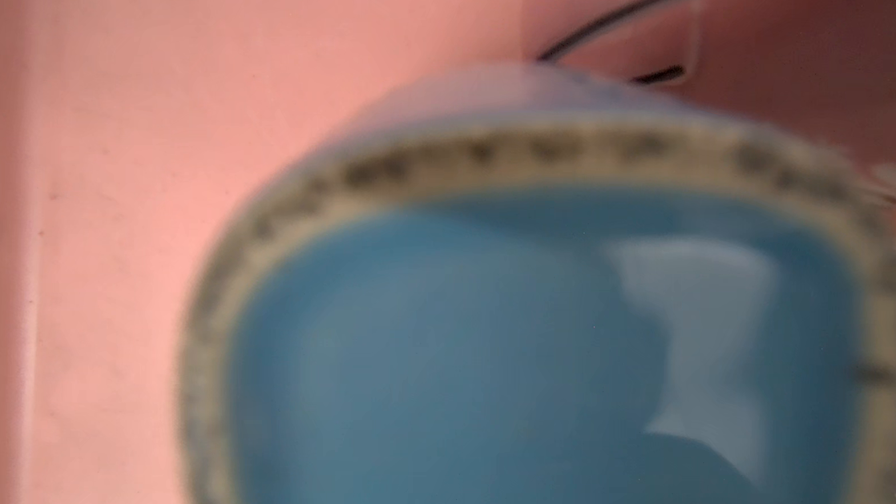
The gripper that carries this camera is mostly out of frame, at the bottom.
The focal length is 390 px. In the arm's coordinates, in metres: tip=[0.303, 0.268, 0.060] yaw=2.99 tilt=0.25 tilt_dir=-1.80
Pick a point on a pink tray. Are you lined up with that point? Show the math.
Pink tray: at (166, 56)
Where the gripper would land: (478, 388)
Offset right in the picture ~ -0.088 m
Offset up in the picture ~ 0.102 m
Picture right, in the arm's axes = (cos(yaw), sin(yaw)) = (cos(2.99), sin(2.99)) = (-0.989, 0.151)
Picture up, in the arm's axes = (-sin(yaw), cos(yaw)) = (-0.151, -0.989)
Move = offset right * picture right + offset up * picture up = -0.088 * (-0.989, 0.151) + 0.102 * (-0.151, -0.989) = (0.072, -0.114) m
Target = tip + move = (0.303, 0.268) + (0.072, -0.114) = (0.375, 0.154) m
Length of the move = sqrt(0.072**2 + (-0.114)**2) = 0.135 m
Lined up (within 0.02 m)? 0.135 >= 0.02, so no
